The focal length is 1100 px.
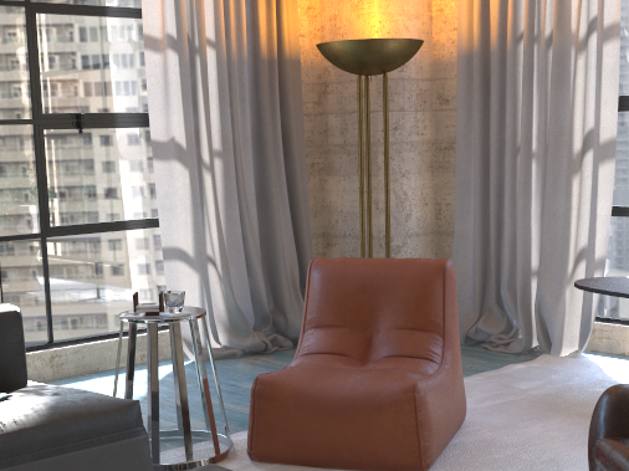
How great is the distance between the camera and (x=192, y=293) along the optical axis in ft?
21.5

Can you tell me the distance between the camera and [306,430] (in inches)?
170

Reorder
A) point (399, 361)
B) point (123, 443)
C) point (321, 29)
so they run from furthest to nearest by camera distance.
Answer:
point (321, 29)
point (399, 361)
point (123, 443)

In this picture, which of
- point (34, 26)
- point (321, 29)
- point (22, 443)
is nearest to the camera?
point (22, 443)

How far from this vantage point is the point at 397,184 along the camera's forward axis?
7161 mm

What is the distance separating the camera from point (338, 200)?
735cm

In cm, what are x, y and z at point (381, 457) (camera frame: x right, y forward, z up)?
(26, 423, -86)

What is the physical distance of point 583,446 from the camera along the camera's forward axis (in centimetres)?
452

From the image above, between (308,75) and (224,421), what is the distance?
127 inches

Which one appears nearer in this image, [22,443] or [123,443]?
[22,443]

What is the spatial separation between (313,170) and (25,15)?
2190mm

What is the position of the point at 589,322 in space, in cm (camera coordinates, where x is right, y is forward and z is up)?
(156, 628, -50)

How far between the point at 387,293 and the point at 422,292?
0.51 feet

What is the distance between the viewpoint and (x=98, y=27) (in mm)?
6343

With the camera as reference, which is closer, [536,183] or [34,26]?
[34,26]

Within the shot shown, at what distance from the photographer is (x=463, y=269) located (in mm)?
6947

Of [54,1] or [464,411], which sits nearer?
[464,411]

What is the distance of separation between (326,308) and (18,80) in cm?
232

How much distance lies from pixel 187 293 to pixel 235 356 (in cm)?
48

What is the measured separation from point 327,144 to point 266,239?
2.94ft

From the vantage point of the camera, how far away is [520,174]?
6.51 metres

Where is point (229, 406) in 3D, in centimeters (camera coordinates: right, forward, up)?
(-42, 540, -85)

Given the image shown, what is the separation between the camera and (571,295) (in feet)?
20.7
